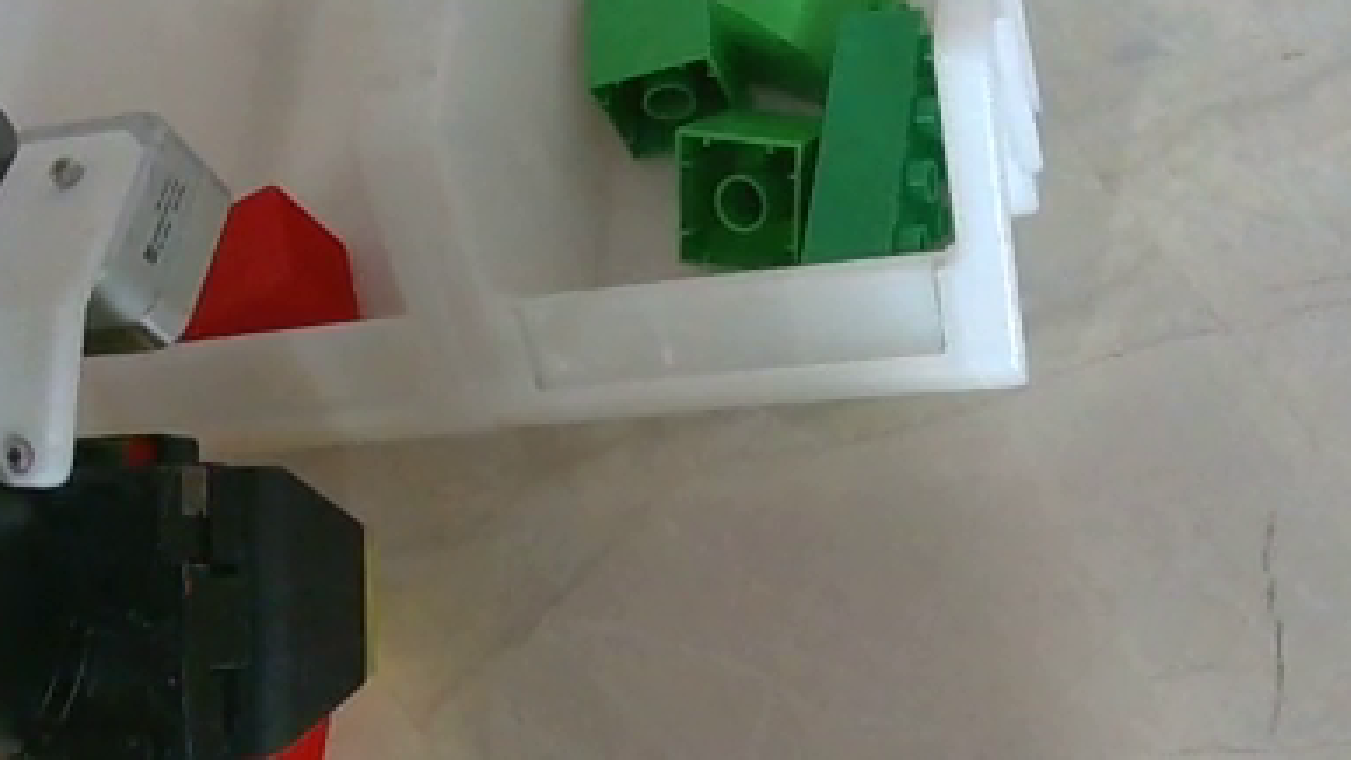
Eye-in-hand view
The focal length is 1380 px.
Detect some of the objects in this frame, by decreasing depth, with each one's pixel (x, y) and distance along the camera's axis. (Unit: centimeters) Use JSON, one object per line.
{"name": "red toy block", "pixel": [274, 267], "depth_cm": 34.2}
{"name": "green toy block", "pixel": [743, 176], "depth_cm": 31.0}
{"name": "green toy block", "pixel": [883, 169], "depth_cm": 29.4}

